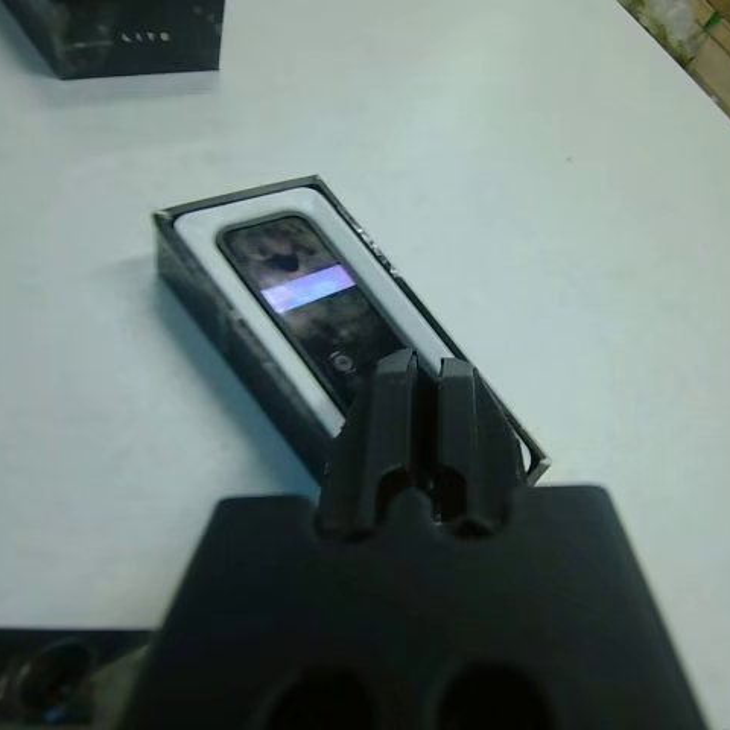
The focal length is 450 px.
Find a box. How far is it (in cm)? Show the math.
Pixel: (90, 38)
Edge pixels: (31, 39), (219, 39)
Size in the image = 219 - 31 = 188 px
Real size ≈ 5.5 cm
Distance from the camera = focal length * real size / size in the image = 450 * 5.5 / 188 = 13.2 cm
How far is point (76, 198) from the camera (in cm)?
11.4
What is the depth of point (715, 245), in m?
0.256
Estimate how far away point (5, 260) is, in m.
0.100
